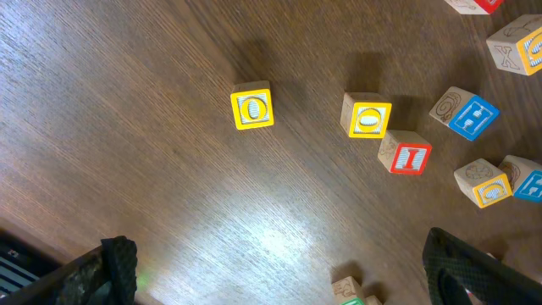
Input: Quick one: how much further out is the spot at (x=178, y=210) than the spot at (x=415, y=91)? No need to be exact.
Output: Approximately 49 millimetres.
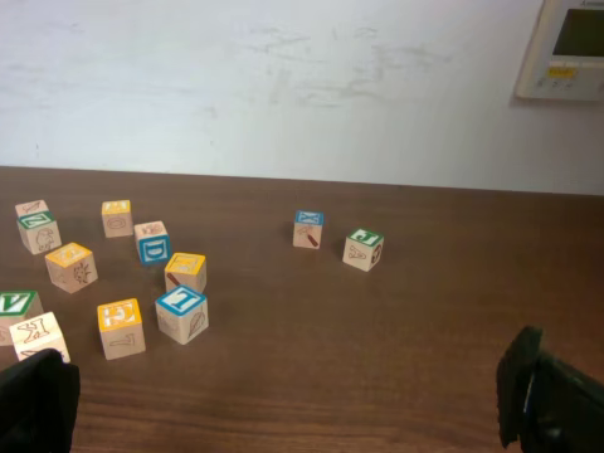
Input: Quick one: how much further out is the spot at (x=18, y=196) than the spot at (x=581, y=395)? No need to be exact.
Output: Approximately 445 millimetres.
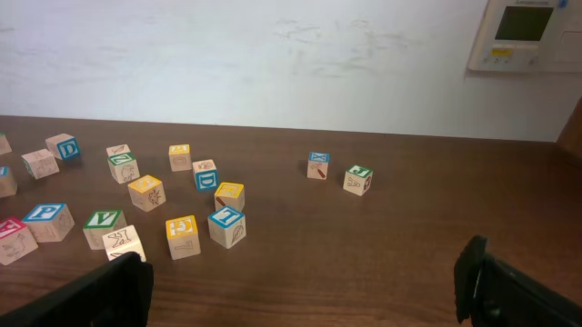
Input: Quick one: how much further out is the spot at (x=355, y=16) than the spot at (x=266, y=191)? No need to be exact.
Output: Approximately 98 millimetres.
